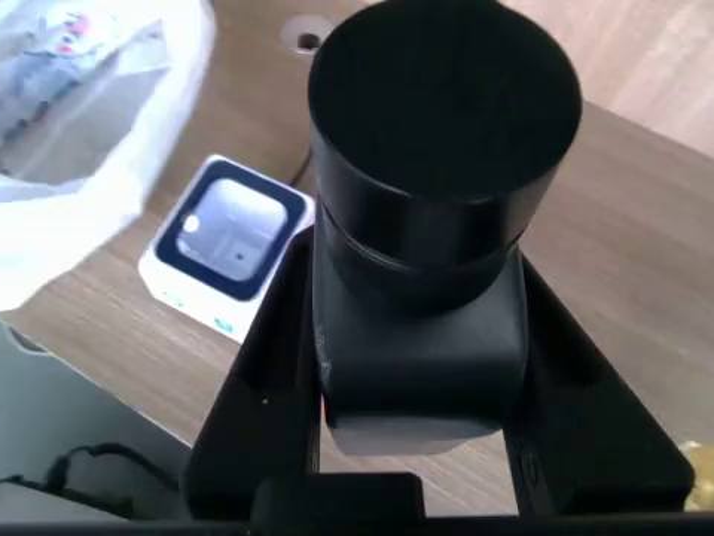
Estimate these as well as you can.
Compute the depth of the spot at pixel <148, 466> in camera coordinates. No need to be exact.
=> approx. 90 cm
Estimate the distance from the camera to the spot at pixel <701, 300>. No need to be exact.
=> approx. 41 cm
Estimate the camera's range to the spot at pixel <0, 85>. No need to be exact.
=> approx. 42 cm
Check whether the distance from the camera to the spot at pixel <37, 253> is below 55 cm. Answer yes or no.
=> yes
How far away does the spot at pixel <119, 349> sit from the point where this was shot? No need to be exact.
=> approx. 36 cm
